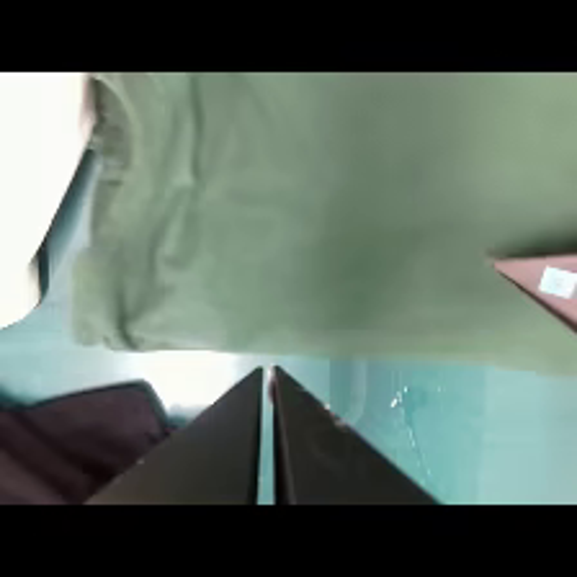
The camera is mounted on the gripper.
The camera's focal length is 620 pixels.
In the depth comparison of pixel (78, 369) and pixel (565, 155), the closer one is pixel (565, 155).
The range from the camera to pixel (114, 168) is 37.4 cm.
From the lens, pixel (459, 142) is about 35.6 cm away.
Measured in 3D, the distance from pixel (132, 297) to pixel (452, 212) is 21.0 cm.
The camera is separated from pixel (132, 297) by 40.9 cm.
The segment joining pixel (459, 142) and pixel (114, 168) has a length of 20.4 cm.
